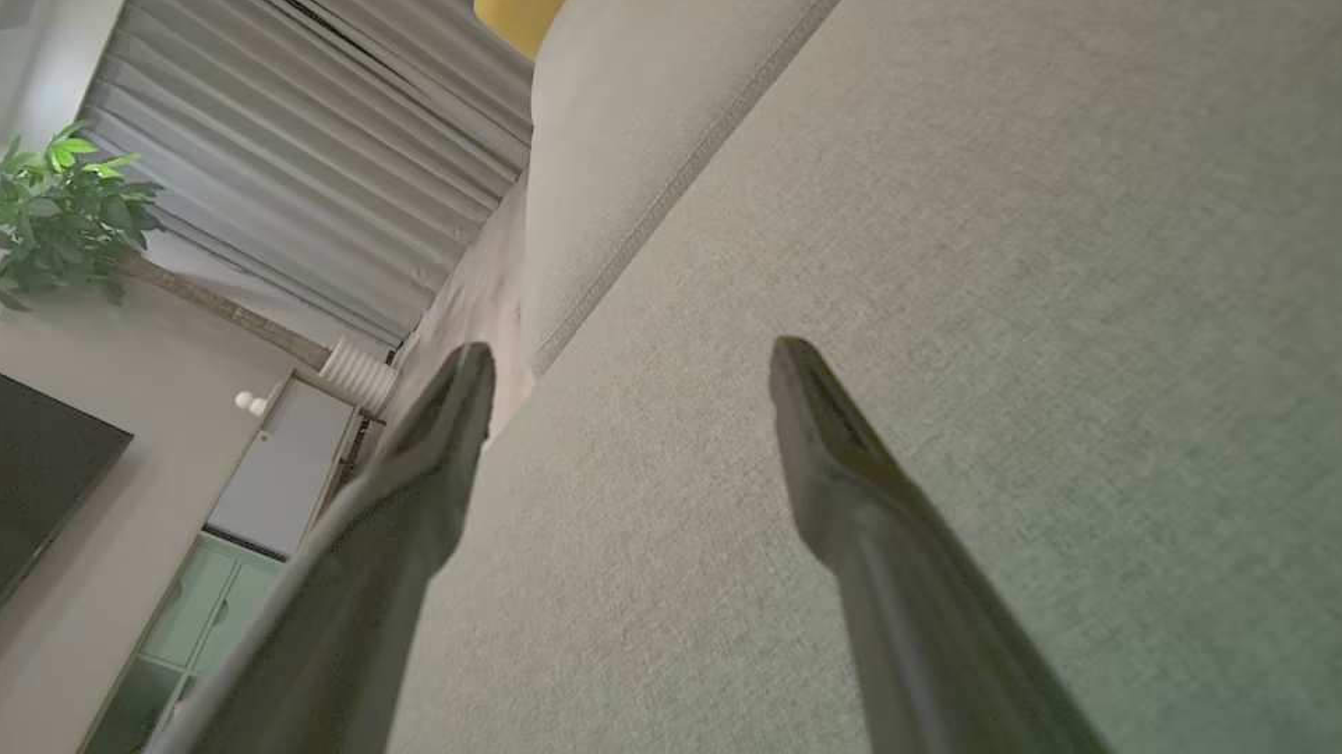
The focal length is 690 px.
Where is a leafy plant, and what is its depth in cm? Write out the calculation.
Location: (66, 215)
Edges: (56, 136), (68, 286)
Size in the image = √((68 − 56)² + (286 − 136)²) = 150 px
Actual size ≈ 66.8 cm
Distance from the camera = focal length × actual size ÷ size in the image = 690 × 66.8 ÷ 150 = 307.3 cm
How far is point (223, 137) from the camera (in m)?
3.625
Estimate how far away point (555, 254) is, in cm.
74.0
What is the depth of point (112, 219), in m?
2.971
